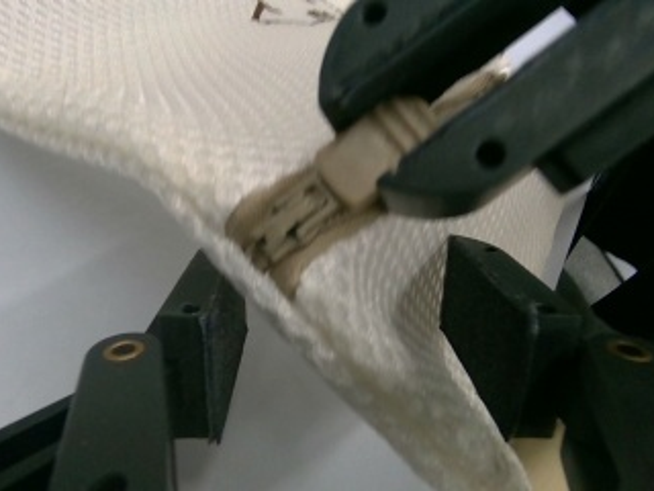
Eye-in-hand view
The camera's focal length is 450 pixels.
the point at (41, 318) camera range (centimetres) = 10
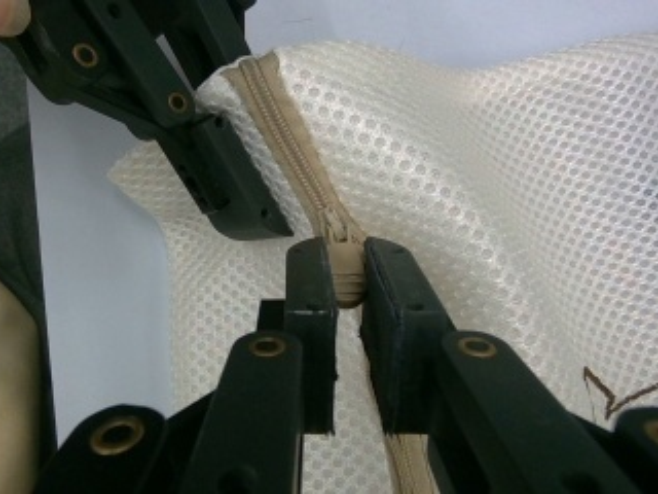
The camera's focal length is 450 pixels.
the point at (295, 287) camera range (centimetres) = 8
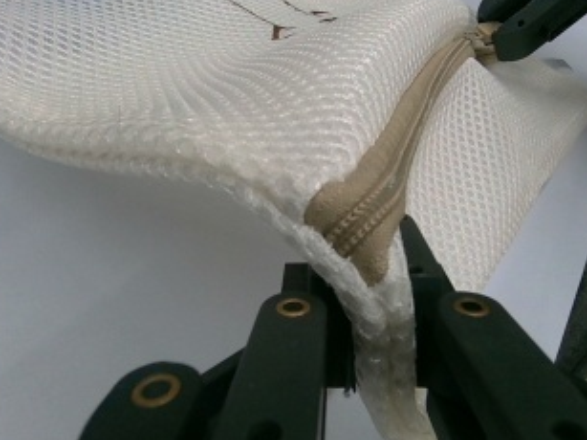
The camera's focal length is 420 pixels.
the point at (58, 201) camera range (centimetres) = 14
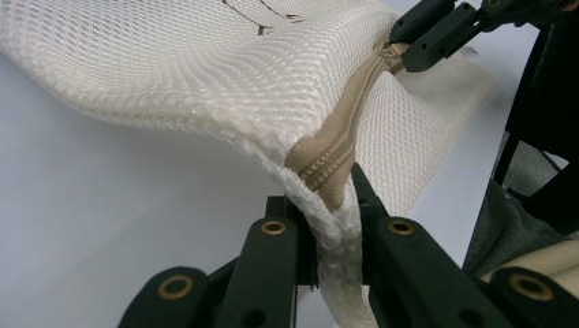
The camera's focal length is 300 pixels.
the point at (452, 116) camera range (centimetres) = 22
